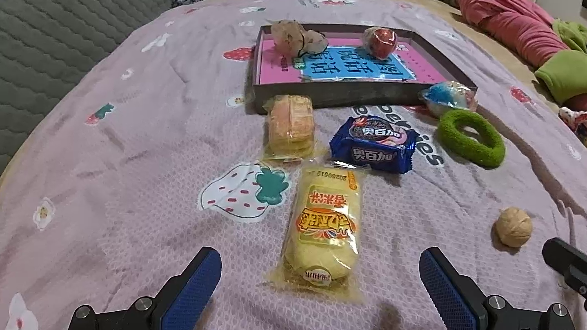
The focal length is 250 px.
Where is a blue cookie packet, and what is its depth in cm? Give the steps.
Position in the image: (374, 144)
Edges: (335, 133), (414, 152)
Span in pixels = sqrt((414 - 335)**2 + (152 - 133)**2) = 81 px
Real span ~ 7.1 cm
Distance from the camera = focal length * real span / span in pixels = 250 * 7.1 / 81 = 21.9 cm
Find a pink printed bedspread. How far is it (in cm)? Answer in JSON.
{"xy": [123, 152], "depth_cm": 20.4}
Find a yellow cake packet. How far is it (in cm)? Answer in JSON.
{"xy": [323, 225], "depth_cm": 14.8}
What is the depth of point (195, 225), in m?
0.161
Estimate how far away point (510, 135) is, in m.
0.260
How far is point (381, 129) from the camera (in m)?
0.222
